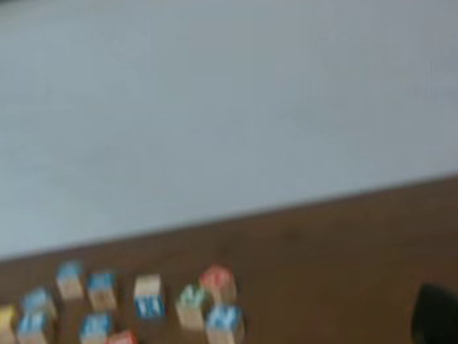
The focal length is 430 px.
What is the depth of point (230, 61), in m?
0.592
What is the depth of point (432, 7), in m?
0.565
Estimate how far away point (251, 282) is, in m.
0.523
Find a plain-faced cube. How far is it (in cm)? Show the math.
Position in the image: (223, 326)
Opposite edges: (206, 329), (243, 329)
Span in the image = 243 - 206 = 37 px
Physical span ~ 3.7 cm
Depth = focal length * physical span / span in the image = 430 * 3.7 / 37 = 43.0 cm
